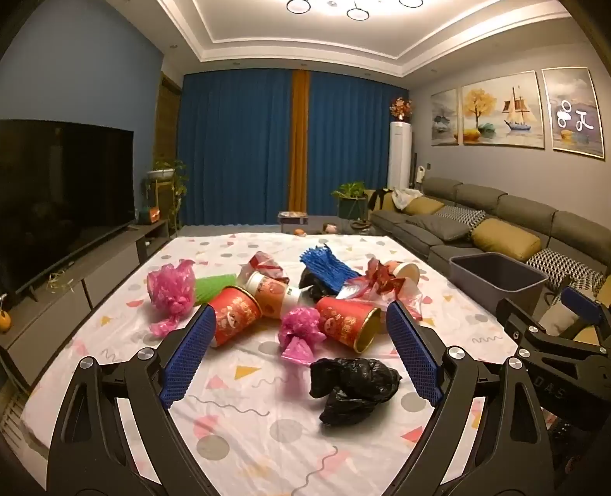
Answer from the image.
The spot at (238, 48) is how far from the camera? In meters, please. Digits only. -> 2.244
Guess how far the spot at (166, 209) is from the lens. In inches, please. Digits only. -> 84.3
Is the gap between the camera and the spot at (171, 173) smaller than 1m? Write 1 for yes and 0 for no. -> 0
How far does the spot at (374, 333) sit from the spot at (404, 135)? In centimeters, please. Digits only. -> 353.6
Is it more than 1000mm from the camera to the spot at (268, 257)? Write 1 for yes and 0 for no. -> 0
